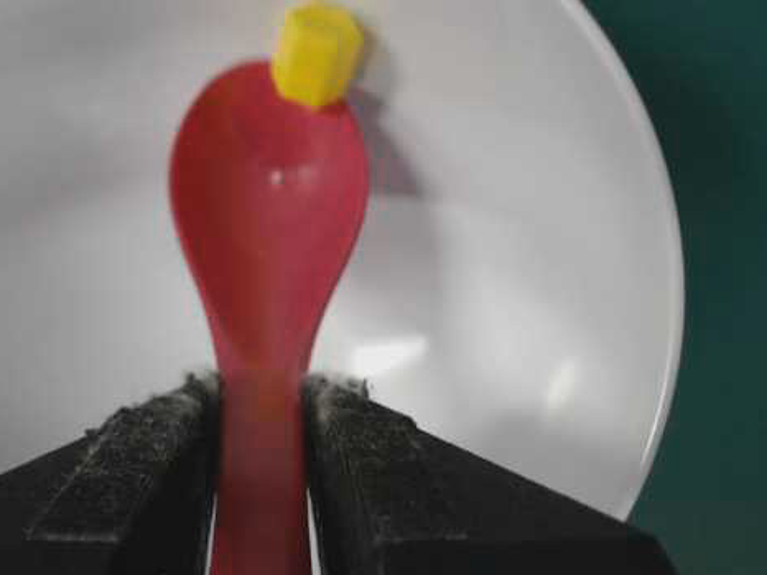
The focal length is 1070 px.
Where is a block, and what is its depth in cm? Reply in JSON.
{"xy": [318, 55], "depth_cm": 19.2}
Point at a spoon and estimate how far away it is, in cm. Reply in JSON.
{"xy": [270, 228], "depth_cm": 18.0}
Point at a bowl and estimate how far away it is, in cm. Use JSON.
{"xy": [7, 277], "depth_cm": 22.5}
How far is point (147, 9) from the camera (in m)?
0.21
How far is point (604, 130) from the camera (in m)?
0.18
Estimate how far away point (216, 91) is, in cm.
19.8
